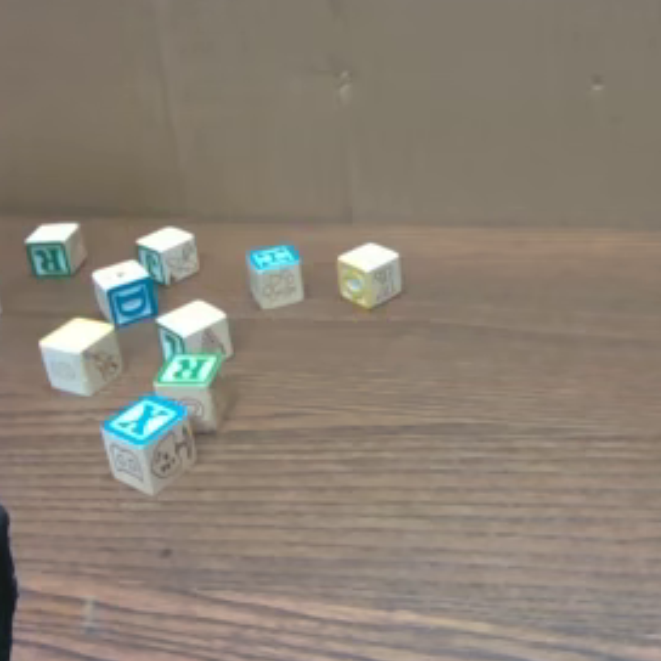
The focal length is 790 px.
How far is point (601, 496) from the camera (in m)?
0.36
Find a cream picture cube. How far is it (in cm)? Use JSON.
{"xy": [195, 326], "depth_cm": 45.2}
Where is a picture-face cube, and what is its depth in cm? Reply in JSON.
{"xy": [81, 353], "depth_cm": 43.3}
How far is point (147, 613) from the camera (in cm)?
31.1
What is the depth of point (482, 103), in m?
0.60
